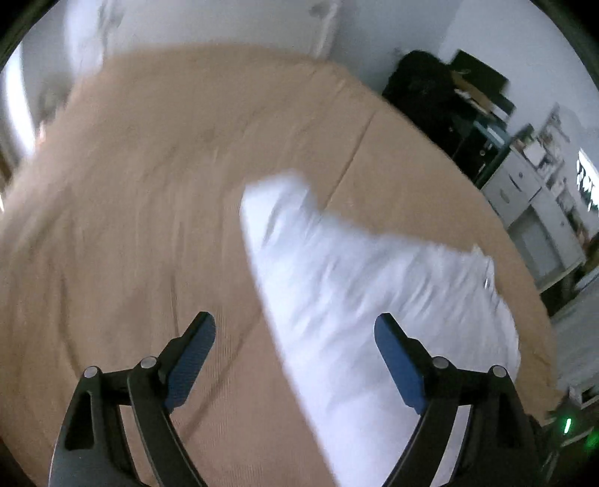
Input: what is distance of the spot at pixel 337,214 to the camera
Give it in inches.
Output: roughly 14.2 inches
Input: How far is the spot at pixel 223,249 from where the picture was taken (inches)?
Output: roughly 10.7 inches
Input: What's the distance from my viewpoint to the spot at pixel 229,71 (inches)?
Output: roughly 25.9 inches
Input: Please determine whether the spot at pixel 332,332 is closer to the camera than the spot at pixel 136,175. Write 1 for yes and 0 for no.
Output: 1
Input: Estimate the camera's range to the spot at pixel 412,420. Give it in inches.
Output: roughly 6.9 inches
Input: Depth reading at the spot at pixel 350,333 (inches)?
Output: roughly 9.1 inches
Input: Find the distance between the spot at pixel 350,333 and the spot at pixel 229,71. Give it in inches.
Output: roughly 37.2 inches
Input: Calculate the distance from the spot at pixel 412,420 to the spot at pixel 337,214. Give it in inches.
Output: roughly 12.2 inches
